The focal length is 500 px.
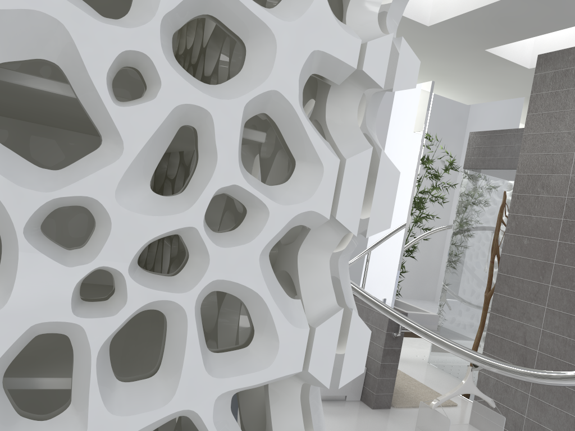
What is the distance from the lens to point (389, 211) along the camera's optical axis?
36.1 inches

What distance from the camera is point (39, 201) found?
0.66 metres

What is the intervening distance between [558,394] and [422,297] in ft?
33.0

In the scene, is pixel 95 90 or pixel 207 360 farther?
pixel 207 360

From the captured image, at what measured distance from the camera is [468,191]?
232 inches

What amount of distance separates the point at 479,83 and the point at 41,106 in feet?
24.0

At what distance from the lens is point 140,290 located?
732mm

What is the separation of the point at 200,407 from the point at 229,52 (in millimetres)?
1144

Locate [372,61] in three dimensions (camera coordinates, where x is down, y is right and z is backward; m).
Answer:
(-0.27, 0.15, -0.87)

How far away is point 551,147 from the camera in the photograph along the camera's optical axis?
3098 mm

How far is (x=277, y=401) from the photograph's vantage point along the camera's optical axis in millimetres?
981

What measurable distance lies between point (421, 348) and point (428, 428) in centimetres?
533

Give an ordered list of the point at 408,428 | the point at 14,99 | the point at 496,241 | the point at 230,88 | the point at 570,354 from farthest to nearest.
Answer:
1. the point at 496,241
2. the point at 408,428
3. the point at 570,354
4. the point at 14,99
5. the point at 230,88

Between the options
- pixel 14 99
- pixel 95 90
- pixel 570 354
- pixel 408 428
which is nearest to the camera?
pixel 95 90

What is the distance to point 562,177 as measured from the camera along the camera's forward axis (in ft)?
9.83

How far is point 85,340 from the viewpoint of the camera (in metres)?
0.71

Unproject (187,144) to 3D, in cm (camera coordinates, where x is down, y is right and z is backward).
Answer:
(-18, -26, -128)

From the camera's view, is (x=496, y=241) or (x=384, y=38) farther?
(x=496, y=241)

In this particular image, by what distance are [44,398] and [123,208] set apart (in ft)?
3.79

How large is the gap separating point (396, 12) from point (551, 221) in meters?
2.52

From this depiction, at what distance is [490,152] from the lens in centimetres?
568

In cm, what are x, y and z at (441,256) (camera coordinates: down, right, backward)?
(106, 396, -1280)
